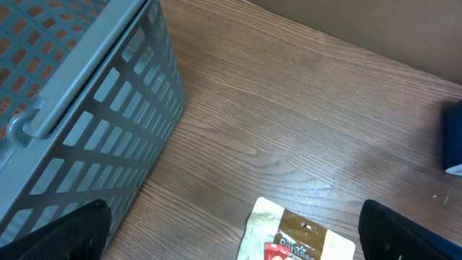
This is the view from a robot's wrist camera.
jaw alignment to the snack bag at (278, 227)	0.069 m to the right / 0.212 m down
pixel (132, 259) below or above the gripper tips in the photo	below
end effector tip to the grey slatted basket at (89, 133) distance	0.137 m
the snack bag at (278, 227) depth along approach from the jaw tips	0.179 m
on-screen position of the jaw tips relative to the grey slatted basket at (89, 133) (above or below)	below
